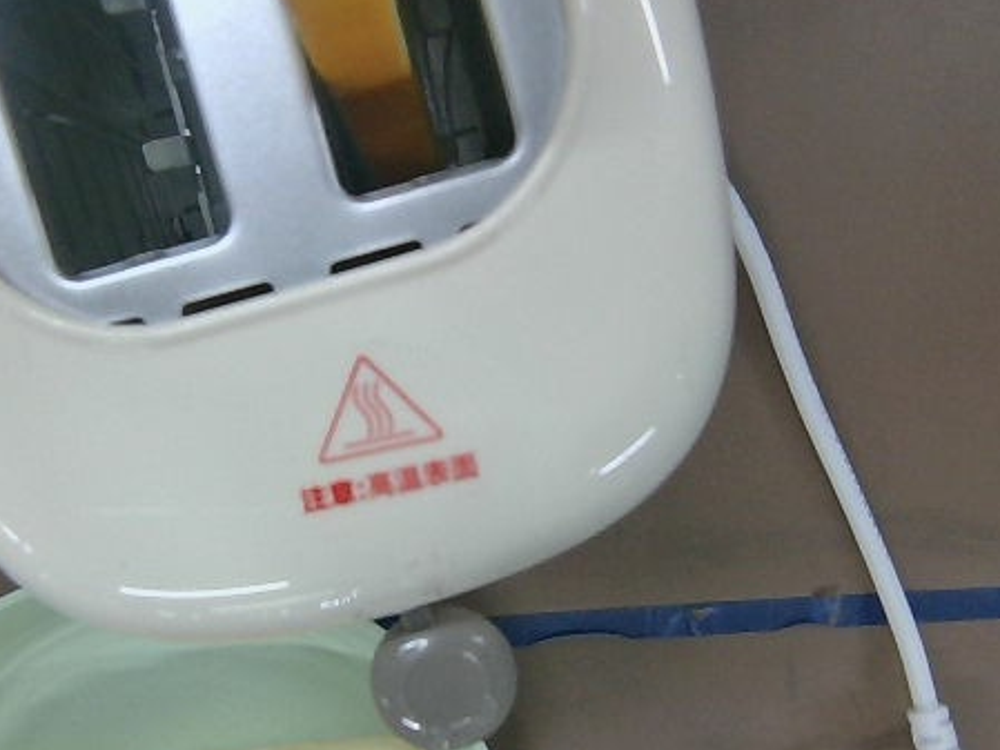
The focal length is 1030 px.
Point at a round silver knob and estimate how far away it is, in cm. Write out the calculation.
Pixel: (439, 686)
Edge pixels: (394, 729), (496, 627)
Size in the image = sqrt((496 - 394)^2 + (729 - 627)^2) = 144 px
Real size: about 2.4 cm
Distance = focal length * real size / size in the image = 1030 * 2.4 / 144 = 17.2 cm
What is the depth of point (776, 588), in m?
0.310
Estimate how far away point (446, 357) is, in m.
0.144
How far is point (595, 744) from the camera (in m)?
0.314
